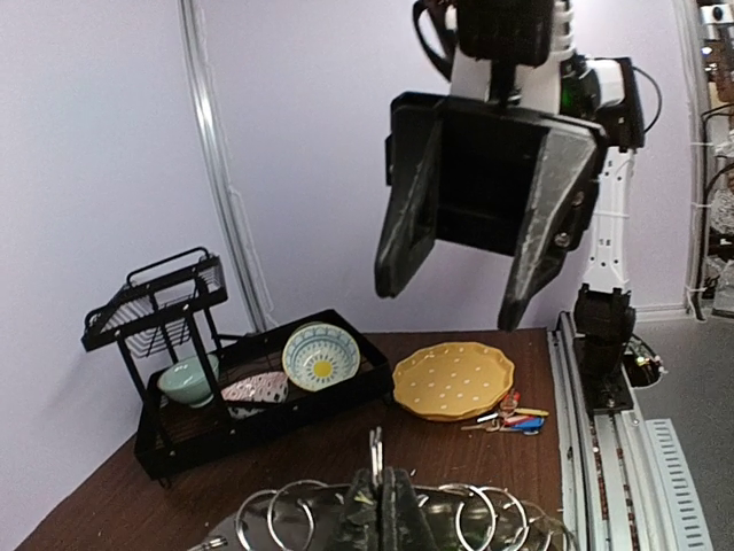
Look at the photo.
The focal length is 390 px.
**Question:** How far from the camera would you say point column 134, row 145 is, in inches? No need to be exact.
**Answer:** Its depth is about 25 inches.

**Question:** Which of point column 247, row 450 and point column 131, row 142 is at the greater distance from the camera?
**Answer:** Point column 131, row 142 sits farther back.

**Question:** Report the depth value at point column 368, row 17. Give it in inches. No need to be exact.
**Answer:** It's about 24 inches away.

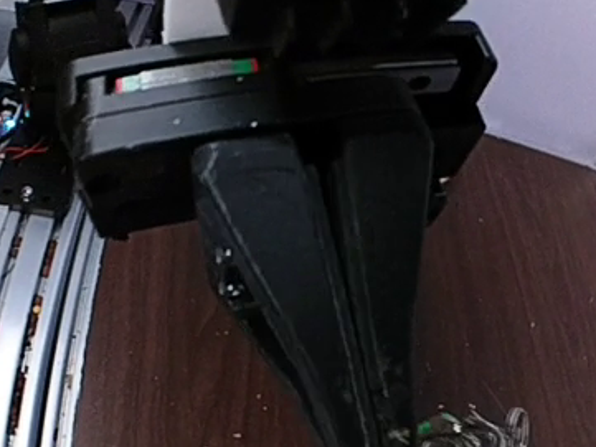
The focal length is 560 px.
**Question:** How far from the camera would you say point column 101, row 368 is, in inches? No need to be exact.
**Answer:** Its depth is about 15 inches.

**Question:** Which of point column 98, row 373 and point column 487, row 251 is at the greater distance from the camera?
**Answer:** Point column 487, row 251 sits farther back.

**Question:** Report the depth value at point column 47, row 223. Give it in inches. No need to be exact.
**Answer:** It's about 17 inches away.

